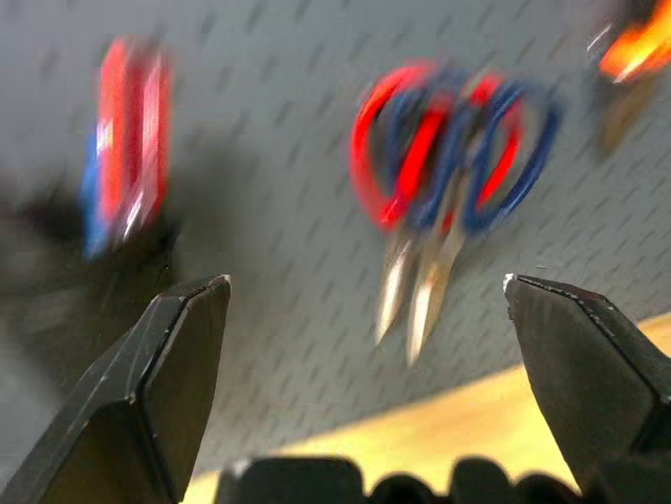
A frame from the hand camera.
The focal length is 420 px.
Find the blue-handled scissors and give the pixel. If something is missing from the image, reply "null".
(492, 158)
